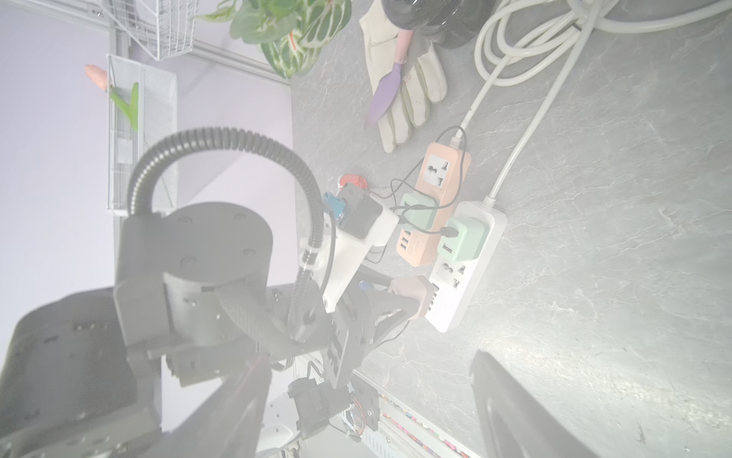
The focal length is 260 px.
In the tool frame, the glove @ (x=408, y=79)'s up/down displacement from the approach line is 94 millimeters up.
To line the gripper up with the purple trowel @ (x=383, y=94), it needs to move 22 millimeters right.
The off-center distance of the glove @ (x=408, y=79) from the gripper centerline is 58 millimeters right.
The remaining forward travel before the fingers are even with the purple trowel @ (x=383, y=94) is 413 millimeters.
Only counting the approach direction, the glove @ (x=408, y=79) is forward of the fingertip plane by 386 millimeters.
